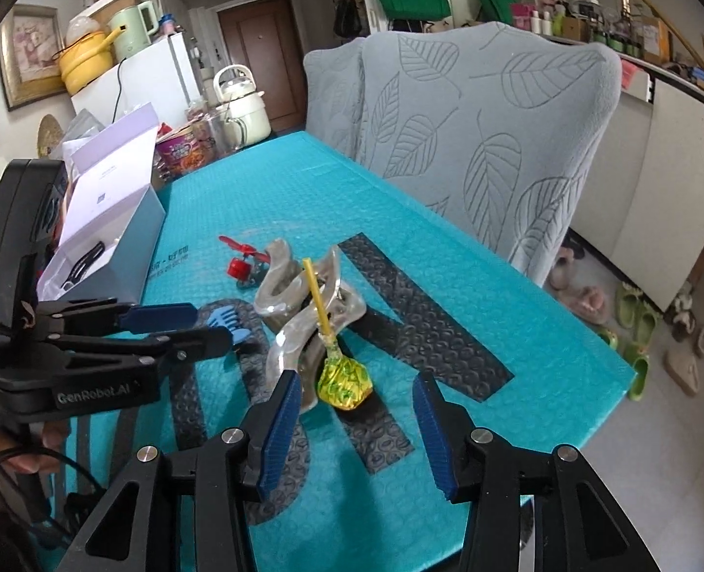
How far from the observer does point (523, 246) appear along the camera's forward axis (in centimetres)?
29.5

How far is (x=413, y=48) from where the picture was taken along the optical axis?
0.37 m

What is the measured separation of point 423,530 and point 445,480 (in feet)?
0.19

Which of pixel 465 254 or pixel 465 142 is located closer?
pixel 465 254

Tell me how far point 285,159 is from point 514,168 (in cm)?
31.7

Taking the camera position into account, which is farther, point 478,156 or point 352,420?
point 478,156

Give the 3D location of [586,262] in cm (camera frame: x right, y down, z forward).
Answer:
(114.4, -13.1, 113.2)

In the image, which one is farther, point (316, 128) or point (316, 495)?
point (316, 128)

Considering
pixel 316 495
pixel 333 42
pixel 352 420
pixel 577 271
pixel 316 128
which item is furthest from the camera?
pixel 333 42

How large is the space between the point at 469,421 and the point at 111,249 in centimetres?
52.0

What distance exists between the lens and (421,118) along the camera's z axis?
388 mm

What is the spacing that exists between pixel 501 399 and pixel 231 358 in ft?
0.54

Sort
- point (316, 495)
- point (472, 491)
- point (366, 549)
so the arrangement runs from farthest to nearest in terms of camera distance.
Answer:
point (316, 495) → point (366, 549) → point (472, 491)

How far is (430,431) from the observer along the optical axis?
0.286ft

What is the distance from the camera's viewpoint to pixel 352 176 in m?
0.33

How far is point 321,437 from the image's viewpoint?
0.14 metres

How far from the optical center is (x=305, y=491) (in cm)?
11.8

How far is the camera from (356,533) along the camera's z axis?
99 millimetres

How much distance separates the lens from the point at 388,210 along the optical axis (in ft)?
0.88

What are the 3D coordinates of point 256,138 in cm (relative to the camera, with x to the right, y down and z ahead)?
(-20.3, -31.4, 55.8)

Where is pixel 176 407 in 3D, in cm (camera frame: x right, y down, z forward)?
(-11.7, 7.9, 16.3)

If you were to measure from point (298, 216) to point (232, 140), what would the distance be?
1.167ft

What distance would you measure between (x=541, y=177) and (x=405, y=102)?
10.17 inches
